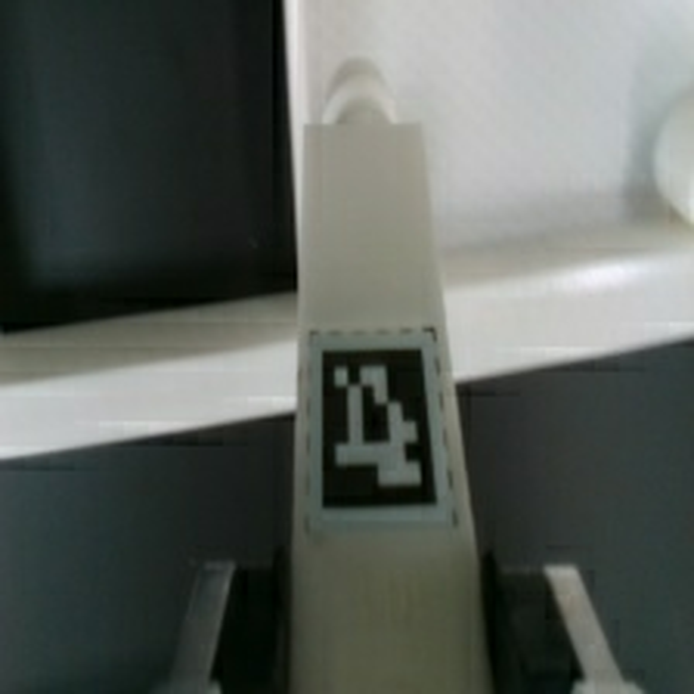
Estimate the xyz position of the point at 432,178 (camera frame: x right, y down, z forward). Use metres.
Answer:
(0.038, -0.043, 0.231)

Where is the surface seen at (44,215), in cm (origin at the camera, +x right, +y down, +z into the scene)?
(-13.5, -3.1, 21.7)

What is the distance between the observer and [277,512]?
0.273 m

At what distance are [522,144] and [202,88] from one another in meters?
0.146

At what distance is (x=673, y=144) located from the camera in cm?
23.4

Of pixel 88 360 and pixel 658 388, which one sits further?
pixel 658 388

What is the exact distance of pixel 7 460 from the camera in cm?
24.6

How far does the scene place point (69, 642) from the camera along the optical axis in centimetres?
28.0

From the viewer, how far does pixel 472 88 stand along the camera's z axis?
0.730ft

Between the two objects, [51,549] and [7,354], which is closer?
[7,354]

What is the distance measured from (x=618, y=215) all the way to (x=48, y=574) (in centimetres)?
31.8

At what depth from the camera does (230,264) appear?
9.12 inches

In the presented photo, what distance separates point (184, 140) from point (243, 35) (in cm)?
3.7

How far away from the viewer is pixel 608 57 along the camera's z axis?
8.87 inches

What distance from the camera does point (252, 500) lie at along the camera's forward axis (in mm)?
269

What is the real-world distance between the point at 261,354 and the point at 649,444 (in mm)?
231

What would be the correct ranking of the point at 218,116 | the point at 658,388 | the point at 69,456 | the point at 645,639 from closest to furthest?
1. the point at 218,116
2. the point at 69,456
3. the point at 658,388
4. the point at 645,639

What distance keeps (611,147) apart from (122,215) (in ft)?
0.753

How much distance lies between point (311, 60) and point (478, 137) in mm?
80

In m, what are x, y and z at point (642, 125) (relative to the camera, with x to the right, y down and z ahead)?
(0.140, -0.058, 0.236)

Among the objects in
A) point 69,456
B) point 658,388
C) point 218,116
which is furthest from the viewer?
point 658,388

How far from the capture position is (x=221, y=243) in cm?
22.9

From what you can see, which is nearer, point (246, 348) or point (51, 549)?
point (246, 348)
